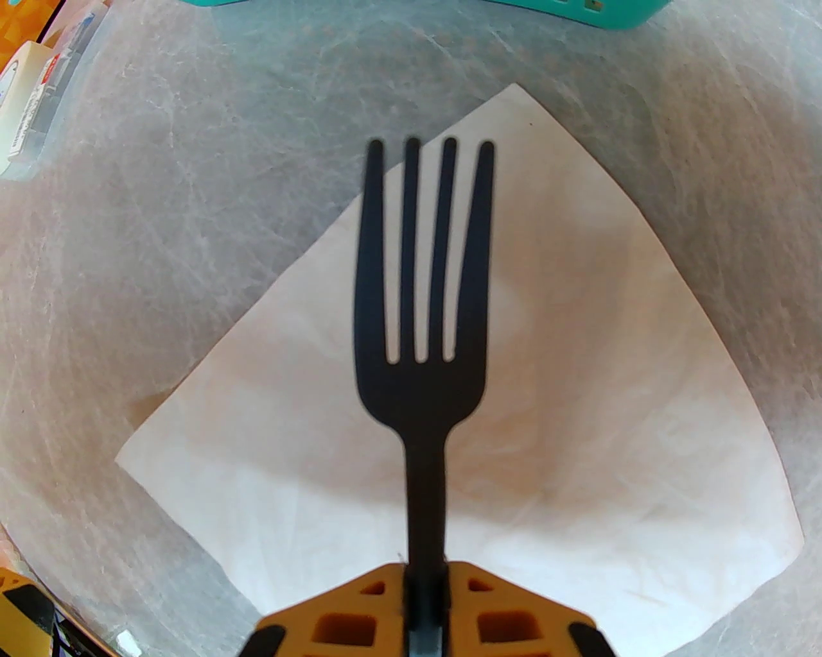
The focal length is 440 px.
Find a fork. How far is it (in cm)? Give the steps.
Position in the image: (415, 398)
Endpoints: (359, 394), (480, 399)
Size in pixels = sqrt((480 - 359)**2 + (399 - 394)**2) = 121 px
Physical size ~ 2.2 cm
Distance = focal length * physical size / size in pixels = 440 * 2.2 / 121 = 8.0 cm
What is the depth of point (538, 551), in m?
0.121
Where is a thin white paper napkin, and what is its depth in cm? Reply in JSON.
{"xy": [618, 477], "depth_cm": 11.4}
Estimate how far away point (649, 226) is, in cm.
10.8
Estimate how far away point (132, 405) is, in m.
0.151
